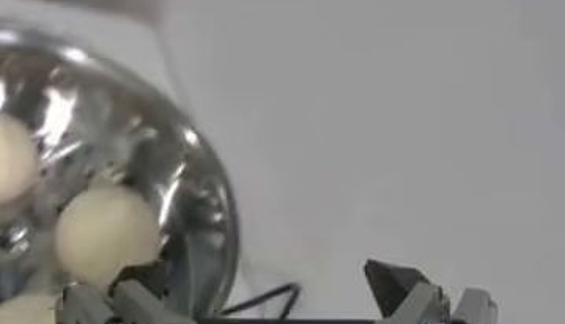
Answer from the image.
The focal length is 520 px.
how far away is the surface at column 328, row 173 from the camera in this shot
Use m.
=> The depth is 0.531 m.
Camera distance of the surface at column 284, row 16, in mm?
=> Its depth is about 615 mm.
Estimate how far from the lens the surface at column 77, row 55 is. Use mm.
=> It's roughly 414 mm from the lens.
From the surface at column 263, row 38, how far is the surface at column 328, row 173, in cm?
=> Approximately 21.7 cm.
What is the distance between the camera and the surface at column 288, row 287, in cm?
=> It's about 58.2 cm away.
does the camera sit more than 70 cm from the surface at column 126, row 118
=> No
